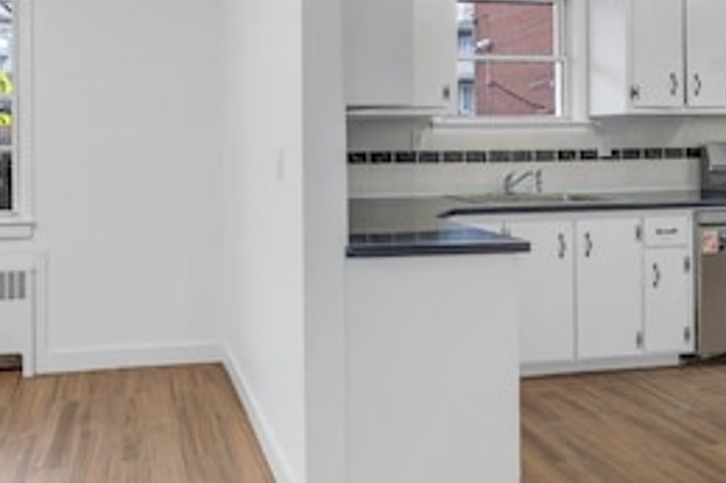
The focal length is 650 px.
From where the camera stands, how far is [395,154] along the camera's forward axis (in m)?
4.07

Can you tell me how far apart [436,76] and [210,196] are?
1421mm

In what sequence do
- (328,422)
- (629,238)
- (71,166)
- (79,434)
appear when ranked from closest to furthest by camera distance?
(328,422) → (79,434) → (71,166) → (629,238)

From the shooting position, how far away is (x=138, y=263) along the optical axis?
3575 mm

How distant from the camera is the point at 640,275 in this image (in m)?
4.08

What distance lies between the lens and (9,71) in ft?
10.8

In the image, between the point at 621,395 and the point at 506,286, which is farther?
the point at 621,395

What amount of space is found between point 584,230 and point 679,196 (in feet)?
2.97

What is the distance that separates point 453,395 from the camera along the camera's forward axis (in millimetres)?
2395

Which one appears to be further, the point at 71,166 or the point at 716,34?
the point at 716,34

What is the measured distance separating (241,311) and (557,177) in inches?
90.6

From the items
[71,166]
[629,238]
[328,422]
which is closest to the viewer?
[328,422]

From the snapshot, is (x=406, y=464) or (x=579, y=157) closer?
(x=406, y=464)

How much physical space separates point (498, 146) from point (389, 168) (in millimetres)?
745

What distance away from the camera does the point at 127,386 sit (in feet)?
11.0

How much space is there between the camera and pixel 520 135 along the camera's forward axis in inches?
173

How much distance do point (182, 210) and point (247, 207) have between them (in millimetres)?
796

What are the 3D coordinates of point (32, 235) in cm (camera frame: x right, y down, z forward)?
(-184, -3, 334)

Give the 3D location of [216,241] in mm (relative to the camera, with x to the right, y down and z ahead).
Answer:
(-880, -18, 3724)

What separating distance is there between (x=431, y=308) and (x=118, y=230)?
6.55 feet

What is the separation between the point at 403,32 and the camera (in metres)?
2.34

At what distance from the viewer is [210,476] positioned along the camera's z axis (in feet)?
8.44

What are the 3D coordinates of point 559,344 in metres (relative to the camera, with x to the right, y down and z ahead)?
(0.98, 0.50, 3.95)
